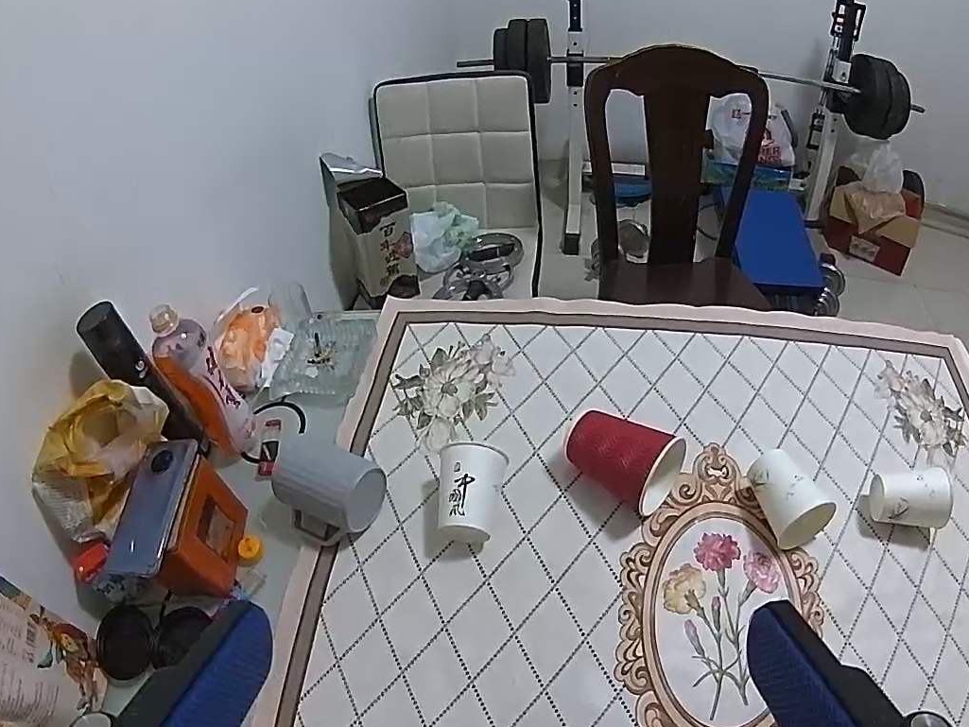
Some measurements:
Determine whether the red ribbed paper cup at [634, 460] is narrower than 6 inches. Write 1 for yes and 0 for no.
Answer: 1
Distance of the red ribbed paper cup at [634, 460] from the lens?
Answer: 22.2 inches.
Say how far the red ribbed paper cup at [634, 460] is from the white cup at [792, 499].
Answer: 6.7 inches.
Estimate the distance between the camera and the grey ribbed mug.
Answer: 22.6 inches.
